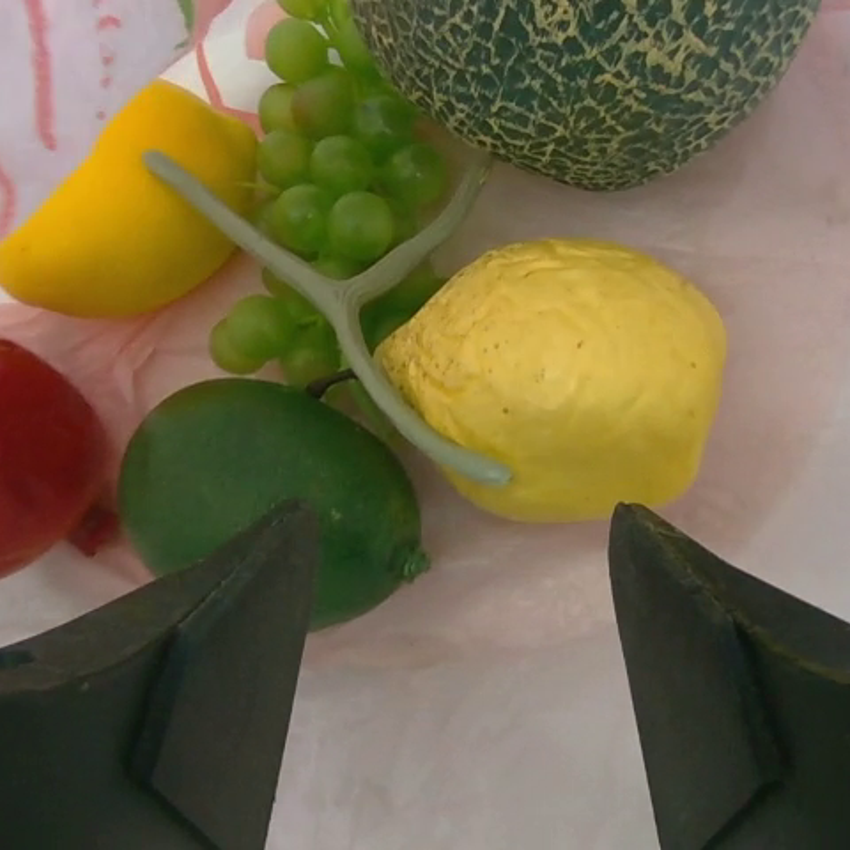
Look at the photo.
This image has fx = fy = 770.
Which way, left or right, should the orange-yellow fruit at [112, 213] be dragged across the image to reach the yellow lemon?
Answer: Right.
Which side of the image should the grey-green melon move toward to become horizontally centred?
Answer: Left.
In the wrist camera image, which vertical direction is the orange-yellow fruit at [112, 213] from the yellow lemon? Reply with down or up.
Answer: Up.
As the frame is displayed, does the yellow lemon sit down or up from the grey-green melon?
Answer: Down.
